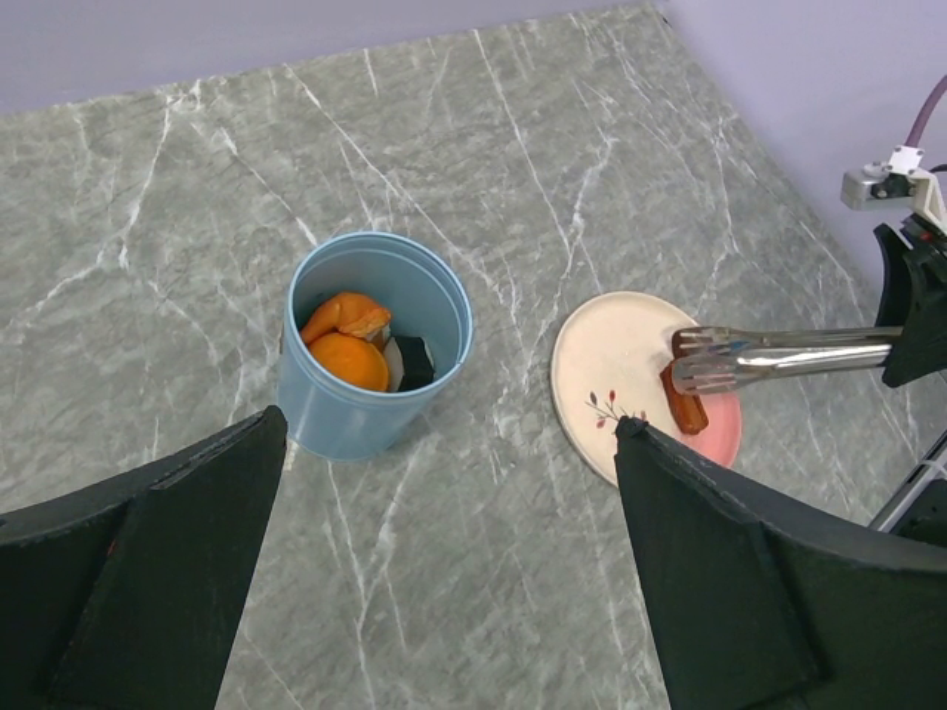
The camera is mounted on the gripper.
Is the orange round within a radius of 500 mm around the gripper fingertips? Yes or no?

Yes.

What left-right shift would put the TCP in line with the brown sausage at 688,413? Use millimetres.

Measured sideways from the fingers, the position of the brown sausage at 688,413 is 208 mm to the right.

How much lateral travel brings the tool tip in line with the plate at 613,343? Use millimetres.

The left/right gap between the gripper fingers and the plate measures 140 mm to the right.

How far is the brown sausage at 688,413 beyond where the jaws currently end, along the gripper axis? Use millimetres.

For the fingertips to be even with the brown sausage at 688,413, the arm must advance 229 mm.

